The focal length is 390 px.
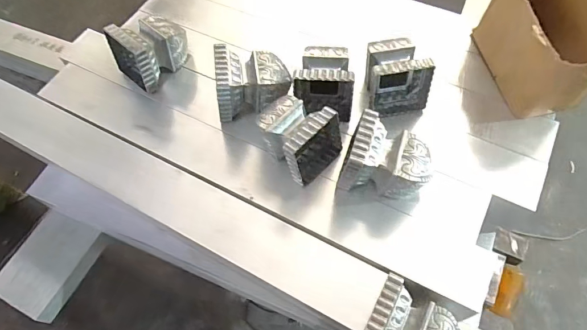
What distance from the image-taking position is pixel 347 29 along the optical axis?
0.93 meters

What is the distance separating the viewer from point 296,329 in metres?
1.29

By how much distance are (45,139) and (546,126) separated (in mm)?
921

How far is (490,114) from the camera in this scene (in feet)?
2.59

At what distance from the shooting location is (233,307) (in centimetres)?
134.2

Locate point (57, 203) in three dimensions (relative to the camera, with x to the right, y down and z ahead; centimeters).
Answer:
(-51.4, 8.3, 85.8)

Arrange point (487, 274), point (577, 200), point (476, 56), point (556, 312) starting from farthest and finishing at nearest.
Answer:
point (577, 200) > point (556, 312) > point (476, 56) > point (487, 274)

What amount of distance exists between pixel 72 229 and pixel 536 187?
0.95 meters

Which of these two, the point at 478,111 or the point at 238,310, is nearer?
the point at 478,111

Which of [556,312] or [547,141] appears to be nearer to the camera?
[547,141]

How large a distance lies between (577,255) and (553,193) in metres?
0.25

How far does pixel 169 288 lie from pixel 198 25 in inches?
35.80

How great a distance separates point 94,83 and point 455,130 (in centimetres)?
81.9

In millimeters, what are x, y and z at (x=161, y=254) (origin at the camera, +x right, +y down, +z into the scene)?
(-272, 185, 815)

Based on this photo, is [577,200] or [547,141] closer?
[547,141]

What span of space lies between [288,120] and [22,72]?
927 millimetres

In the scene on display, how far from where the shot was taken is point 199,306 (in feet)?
4.39

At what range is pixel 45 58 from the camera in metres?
1.13

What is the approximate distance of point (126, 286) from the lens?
1.40 meters

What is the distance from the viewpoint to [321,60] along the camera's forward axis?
0.73 m

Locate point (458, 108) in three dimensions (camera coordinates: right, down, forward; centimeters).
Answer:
(37.2, -12.7, 87.5)

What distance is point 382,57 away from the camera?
0.71 meters

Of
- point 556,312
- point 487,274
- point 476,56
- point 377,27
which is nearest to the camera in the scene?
point 487,274
